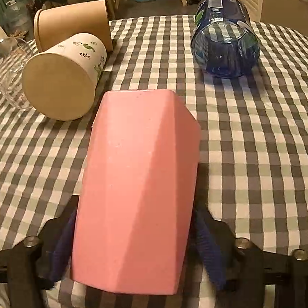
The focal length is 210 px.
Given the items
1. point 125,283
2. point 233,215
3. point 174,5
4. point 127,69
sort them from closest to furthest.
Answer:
point 125,283 → point 233,215 → point 127,69 → point 174,5

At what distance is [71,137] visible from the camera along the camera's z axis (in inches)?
7.00

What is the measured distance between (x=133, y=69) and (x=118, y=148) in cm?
16.3

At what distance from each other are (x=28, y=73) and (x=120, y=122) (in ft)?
0.389

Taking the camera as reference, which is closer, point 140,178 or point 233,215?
point 140,178

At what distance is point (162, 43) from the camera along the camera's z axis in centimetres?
25.7

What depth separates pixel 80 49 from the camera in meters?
0.164

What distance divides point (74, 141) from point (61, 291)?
0.121 metres

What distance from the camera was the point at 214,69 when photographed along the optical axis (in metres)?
0.198

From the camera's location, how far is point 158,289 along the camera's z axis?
0.231 feet

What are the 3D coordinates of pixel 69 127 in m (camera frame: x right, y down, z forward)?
(-0.077, -0.024, 0.185)

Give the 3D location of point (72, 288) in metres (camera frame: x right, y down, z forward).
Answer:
(-0.049, 0.085, 0.107)

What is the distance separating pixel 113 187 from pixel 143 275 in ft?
0.121

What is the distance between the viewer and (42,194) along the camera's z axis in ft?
0.484

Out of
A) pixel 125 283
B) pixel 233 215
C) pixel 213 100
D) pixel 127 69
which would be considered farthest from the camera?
pixel 127 69

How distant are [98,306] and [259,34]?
376mm

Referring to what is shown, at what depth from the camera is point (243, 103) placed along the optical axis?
181 millimetres

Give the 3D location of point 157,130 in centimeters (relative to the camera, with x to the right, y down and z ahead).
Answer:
(0.2, -1.1, 9.5)

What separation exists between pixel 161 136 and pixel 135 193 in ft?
0.093

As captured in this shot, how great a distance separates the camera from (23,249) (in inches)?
2.54

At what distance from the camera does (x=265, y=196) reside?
13.1 cm

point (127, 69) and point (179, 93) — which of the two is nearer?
point (179, 93)

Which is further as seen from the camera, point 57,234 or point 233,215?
point 233,215
